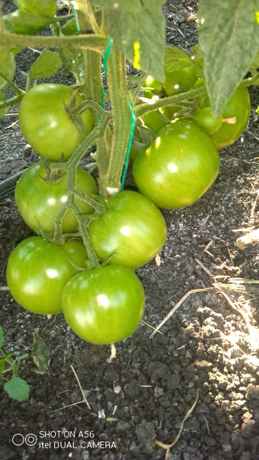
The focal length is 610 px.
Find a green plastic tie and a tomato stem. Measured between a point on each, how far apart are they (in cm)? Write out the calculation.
Green plastic tie: pixel (128, 144), depth ≈ 51.9 cm
Tomato stem: pixel (118, 120), depth ≈ 47.9 cm
Offset across the image ≈ 1.6 cm
Depth offset = 51.9 - 47.9 = 4.0 cm
Distance = √(offset across the image² + depth offset²) = √(1.6² + 4.0²) = 4.3 cm
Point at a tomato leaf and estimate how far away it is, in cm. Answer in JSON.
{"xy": [40, 355], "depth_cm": 62.8}
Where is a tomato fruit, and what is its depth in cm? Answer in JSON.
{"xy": [177, 165], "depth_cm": 52.5}
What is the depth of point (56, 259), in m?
0.529
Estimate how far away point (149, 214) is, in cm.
52.3
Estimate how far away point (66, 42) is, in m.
0.433
